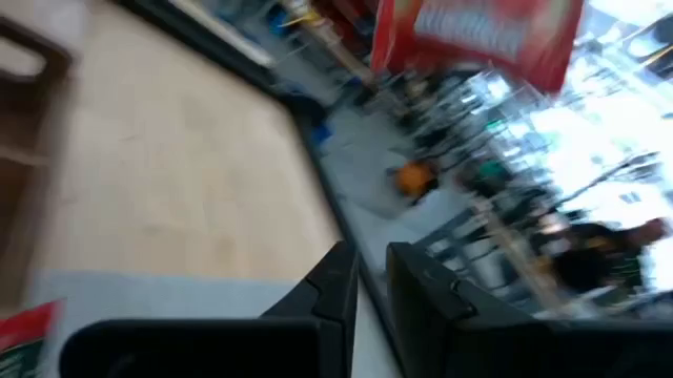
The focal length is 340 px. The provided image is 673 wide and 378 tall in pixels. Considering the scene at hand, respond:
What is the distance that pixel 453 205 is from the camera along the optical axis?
15.474ft

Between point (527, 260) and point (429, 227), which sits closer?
point (527, 260)

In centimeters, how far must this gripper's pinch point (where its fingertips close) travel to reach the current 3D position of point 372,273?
32.5

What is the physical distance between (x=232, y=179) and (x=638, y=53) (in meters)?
4.288

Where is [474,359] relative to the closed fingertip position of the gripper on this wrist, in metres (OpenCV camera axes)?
(0.011, 0.008, -0.057)

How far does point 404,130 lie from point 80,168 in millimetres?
4881

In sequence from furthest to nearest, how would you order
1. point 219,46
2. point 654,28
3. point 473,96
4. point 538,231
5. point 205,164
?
point 473,96
point 654,28
point 538,231
point 219,46
point 205,164

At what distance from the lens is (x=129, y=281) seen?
211mm

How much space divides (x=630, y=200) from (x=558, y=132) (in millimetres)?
929

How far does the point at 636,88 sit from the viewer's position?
3.200 meters

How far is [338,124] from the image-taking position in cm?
393.0

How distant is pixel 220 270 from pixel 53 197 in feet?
0.391

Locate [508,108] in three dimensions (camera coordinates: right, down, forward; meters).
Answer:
(2.121, -1.030, 4.206)

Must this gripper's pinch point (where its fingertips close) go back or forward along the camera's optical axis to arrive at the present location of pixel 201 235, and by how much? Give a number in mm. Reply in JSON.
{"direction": "forward", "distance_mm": 170}

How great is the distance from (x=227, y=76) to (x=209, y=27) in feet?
0.305

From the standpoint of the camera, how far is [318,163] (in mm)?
522

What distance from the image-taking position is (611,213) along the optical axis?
10.486 ft

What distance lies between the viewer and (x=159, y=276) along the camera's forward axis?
228 mm

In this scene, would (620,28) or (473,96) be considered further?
(473,96)

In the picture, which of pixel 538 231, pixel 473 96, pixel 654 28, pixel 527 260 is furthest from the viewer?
pixel 473 96

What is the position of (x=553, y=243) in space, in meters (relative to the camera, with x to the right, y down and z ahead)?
(1.663, 0.400, 2.601)

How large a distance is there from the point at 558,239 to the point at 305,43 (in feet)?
10.160

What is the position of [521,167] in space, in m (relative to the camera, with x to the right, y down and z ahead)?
(2.107, -0.275, 3.892)

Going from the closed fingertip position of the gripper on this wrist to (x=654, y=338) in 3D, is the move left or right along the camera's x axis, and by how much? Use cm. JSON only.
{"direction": "right", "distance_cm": 2.2}

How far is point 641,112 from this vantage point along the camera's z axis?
319.5 centimetres

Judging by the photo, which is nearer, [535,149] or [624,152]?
[624,152]

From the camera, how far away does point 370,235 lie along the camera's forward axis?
2674mm
